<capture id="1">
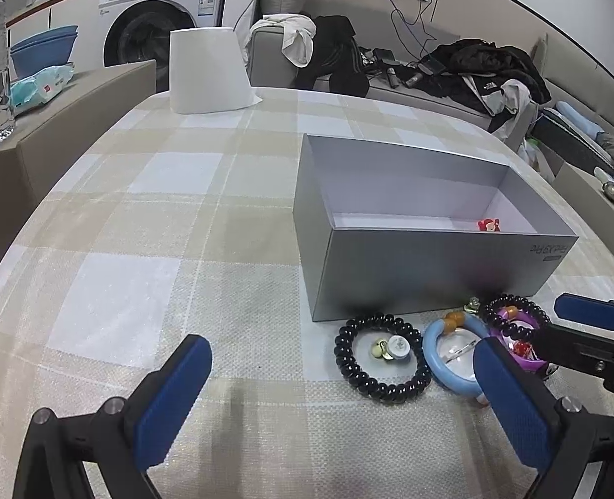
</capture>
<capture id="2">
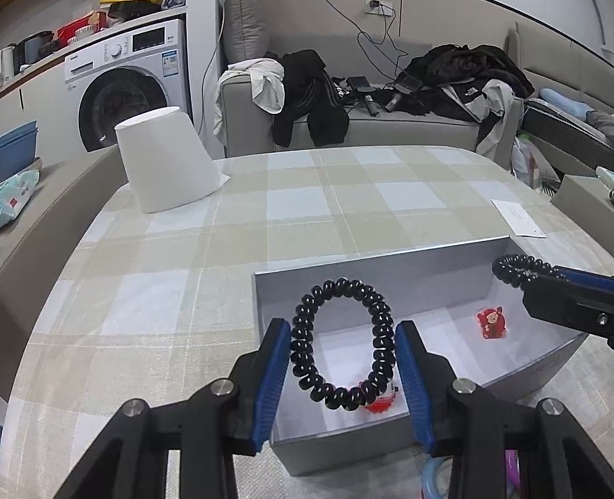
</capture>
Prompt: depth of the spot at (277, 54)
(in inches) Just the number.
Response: 53.6

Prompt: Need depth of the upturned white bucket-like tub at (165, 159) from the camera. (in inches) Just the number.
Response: 13.2

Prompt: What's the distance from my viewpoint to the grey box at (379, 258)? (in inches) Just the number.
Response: 6.9

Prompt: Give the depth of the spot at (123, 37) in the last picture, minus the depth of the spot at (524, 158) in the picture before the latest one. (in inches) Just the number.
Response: -15.9

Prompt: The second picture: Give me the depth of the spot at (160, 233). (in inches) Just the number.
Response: 12.6

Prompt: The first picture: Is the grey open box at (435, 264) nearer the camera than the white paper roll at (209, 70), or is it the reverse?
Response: grey open box

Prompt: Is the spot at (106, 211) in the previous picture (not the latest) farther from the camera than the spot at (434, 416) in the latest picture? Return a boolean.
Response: true

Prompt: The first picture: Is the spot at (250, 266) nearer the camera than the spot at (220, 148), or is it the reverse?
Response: spot at (250, 266)

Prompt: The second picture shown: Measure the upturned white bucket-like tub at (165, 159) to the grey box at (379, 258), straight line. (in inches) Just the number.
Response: 11.5

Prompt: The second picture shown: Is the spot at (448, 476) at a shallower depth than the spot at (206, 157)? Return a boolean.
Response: true

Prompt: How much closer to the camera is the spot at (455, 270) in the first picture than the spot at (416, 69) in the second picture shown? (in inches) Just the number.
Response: 44.8

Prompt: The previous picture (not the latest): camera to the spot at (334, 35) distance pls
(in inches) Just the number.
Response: 42.6

